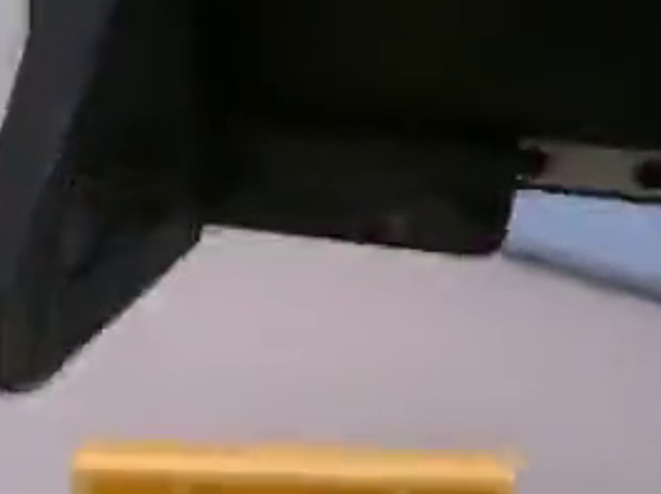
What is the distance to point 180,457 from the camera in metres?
0.068

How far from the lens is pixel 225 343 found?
1.613ft

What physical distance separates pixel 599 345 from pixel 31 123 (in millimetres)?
458

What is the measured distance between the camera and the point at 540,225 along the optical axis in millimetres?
601

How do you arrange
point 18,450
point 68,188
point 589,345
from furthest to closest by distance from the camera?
point 589,345, point 18,450, point 68,188

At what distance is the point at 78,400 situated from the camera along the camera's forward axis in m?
0.446

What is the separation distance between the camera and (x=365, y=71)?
15.6 cm

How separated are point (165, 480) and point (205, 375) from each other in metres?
0.408

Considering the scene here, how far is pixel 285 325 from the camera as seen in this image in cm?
50.8

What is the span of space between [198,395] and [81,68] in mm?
368

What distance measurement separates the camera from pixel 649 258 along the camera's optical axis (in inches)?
22.81

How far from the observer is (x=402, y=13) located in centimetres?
15.0

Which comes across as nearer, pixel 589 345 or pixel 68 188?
pixel 68 188

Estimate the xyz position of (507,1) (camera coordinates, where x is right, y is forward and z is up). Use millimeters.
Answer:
(26, 146, 36)

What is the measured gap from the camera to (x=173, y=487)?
0.221 feet

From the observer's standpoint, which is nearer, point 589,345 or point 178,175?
point 178,175

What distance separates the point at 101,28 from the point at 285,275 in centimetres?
44.4

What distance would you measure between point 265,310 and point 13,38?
8.40 inches

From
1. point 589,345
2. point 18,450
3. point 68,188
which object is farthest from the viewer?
point 589,345

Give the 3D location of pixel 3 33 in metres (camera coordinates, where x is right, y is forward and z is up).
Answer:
(-0.184, 0.541, 0.120)

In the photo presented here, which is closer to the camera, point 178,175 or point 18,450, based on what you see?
point 178,175

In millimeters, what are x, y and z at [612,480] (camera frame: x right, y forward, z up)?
(125, 435, -104)
